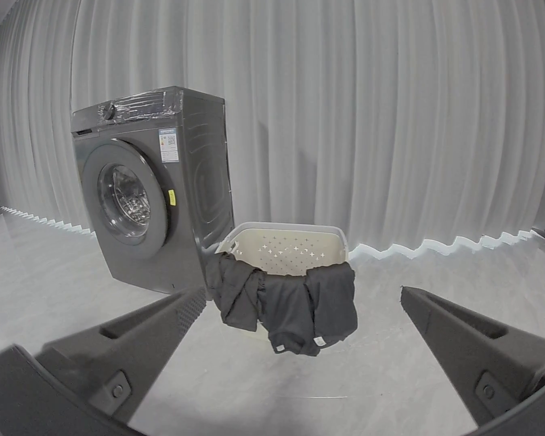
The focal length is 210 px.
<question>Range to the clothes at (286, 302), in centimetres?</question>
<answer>approx. 54.2 cm</answer>
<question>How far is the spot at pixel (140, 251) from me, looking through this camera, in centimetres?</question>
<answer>approx. 82.8 cm</answer>
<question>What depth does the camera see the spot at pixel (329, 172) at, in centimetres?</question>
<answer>approx. 98.1 cm</answer>
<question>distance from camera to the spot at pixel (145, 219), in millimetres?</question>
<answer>approx. 874 mm</answer>
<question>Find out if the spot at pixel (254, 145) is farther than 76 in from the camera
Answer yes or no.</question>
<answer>no</answer>
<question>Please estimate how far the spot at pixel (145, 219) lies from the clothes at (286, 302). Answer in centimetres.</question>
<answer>approx. 71.2 cm</answer>
